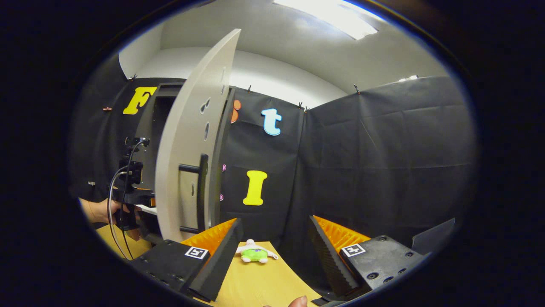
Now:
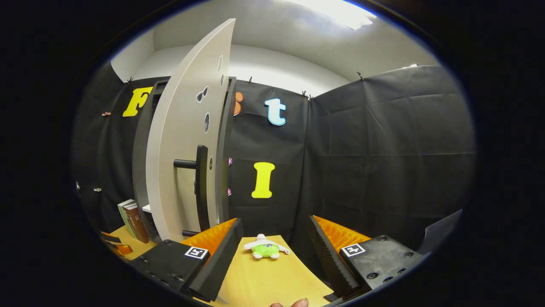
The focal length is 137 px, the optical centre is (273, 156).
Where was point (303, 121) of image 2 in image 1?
[297, 132]
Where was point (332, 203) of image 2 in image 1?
[322, 213]
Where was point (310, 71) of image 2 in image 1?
[308, 82]
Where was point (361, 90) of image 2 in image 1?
[356, 103]
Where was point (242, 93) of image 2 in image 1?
[241, 101]
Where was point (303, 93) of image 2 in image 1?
[299, 104]
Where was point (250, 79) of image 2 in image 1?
[249, 87]
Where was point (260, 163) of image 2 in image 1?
[253, 171]
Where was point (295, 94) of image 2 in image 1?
[292, 105]
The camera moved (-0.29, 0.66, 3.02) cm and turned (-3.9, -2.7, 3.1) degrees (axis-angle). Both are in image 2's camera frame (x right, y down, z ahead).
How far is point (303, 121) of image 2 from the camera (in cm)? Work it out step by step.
In image 1: (297, 132)
Lens distortion: too large to triangulate
Depth ≈ 123.7 cm
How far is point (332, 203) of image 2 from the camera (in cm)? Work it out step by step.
In image 1: (322, 213)
Lens distortion: too large to triangulate
Depth ≈ 84.4 cm
